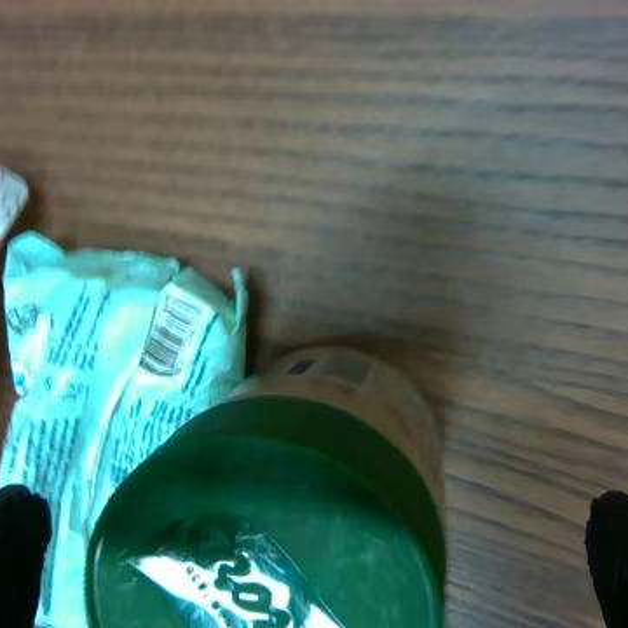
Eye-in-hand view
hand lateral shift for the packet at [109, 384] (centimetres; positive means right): -6.3
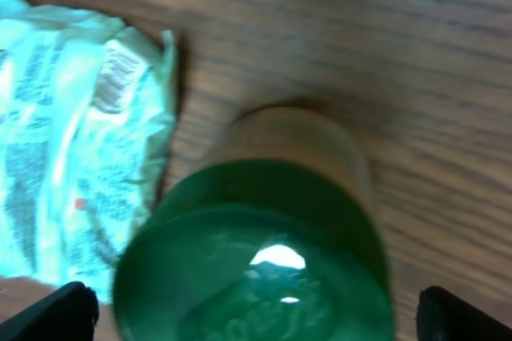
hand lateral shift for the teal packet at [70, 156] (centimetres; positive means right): -7.6
